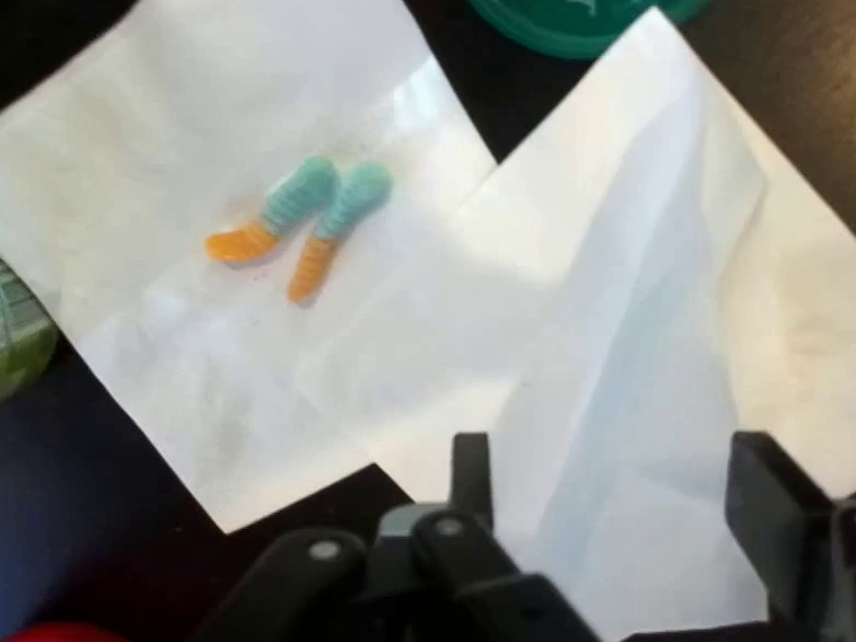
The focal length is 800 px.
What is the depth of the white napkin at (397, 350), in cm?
28.6
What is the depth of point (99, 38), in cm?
26.3
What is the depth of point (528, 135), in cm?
25.1
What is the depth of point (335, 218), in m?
0.265
